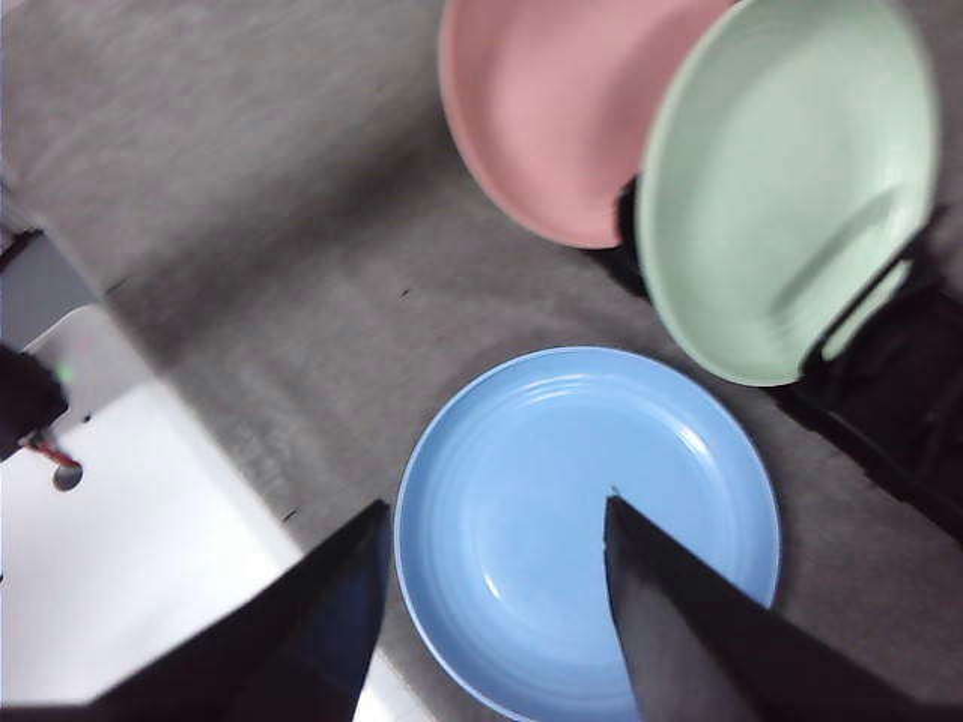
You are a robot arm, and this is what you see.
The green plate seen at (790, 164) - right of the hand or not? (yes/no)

yes

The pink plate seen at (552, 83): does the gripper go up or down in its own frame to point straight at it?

up

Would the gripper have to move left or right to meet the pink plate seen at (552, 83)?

right

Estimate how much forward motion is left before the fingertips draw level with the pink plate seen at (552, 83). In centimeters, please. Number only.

33.6

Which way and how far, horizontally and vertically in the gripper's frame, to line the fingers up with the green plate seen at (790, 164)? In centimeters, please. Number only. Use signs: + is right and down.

16.0, -3.7

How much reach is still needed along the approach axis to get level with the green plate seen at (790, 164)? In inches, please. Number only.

10.9

